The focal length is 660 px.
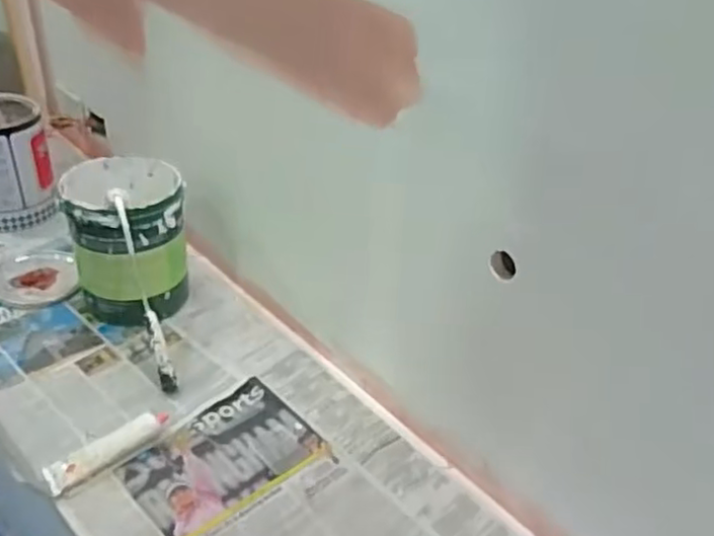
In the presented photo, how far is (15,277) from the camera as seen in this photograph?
1162 mm

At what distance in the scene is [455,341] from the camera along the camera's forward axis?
30.39 inches

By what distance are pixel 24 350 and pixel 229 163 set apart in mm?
428

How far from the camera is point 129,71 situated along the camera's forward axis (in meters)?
1.270

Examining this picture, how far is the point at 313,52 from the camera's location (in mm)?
828

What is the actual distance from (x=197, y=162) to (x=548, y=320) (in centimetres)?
72.7

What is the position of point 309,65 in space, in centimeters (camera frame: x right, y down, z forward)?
(-6.0, -25.9, 84.4)

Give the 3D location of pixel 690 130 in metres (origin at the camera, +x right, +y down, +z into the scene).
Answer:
(0.305, -0.126, 0.590)

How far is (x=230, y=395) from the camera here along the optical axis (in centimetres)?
95.6

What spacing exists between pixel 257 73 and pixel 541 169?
1.507 feet

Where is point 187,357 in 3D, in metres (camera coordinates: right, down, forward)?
(-0.259, 0.137, 1.014)

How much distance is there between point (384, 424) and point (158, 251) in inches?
16.69

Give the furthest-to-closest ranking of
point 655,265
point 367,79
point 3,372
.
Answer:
point 3,372
point 367,79
point 655,265

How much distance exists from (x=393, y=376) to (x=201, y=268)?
19.56 inches

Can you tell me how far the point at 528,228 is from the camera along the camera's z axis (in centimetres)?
68.7

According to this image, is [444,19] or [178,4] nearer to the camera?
[444,19]

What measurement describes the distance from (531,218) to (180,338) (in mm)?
609

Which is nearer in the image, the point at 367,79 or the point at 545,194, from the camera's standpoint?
the point at 545,194

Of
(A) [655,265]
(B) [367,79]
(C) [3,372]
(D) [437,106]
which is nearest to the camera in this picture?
(A) [655,265]

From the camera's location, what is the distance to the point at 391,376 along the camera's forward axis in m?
0.888

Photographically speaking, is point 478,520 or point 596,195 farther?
point 478,520

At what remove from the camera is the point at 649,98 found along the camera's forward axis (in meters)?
0.611

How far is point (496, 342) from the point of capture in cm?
73.1
